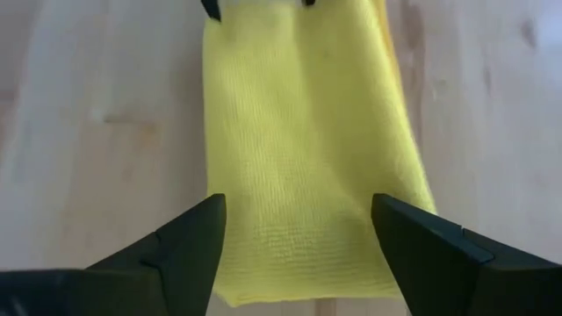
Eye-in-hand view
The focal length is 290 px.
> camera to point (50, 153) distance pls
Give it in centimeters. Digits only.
16.2
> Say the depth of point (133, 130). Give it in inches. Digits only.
6.4
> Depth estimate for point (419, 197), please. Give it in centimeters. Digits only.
10.7
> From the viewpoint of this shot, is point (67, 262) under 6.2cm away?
No.
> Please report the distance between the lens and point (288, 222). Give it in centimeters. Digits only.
11.5
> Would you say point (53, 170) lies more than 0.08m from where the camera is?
Yes.
